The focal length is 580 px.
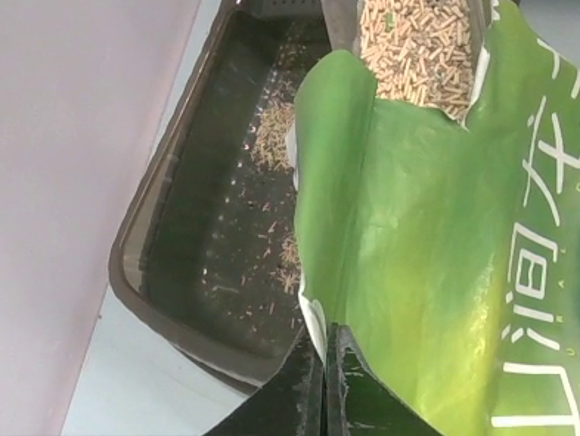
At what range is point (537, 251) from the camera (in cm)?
20.8

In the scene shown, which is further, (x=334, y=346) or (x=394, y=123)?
(x=394, y=123)

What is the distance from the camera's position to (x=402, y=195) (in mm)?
168

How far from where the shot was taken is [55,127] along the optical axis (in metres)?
0.575

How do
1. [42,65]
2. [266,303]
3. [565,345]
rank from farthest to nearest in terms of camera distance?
1. [42,65]
2. [266,303]
3. [565,345]

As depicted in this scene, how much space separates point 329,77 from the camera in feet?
0.497

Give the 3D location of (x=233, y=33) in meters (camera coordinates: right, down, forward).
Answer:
(-0.047, -0.156, 0.501)

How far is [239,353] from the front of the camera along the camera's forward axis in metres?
0.375

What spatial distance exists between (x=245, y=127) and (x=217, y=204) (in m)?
0.077

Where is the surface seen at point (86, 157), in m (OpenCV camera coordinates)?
(-0.206, -0.061, 0.606)

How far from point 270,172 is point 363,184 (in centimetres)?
38.2

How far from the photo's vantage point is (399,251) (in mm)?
166

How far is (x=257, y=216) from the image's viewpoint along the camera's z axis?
53.4 cm

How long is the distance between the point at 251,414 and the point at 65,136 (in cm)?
55.3

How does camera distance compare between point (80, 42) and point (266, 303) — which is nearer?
point (266, 303)

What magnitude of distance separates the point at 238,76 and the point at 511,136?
1.186 feet

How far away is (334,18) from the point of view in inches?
8.80

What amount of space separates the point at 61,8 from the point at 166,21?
4.61 inches

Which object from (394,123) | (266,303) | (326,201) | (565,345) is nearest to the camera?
(326,201)

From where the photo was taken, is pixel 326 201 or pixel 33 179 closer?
pixel 326 201

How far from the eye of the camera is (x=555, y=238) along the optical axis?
216mm

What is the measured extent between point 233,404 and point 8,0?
400 mm

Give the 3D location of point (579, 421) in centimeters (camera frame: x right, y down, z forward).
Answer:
(10.3, 7.3, 19.5)
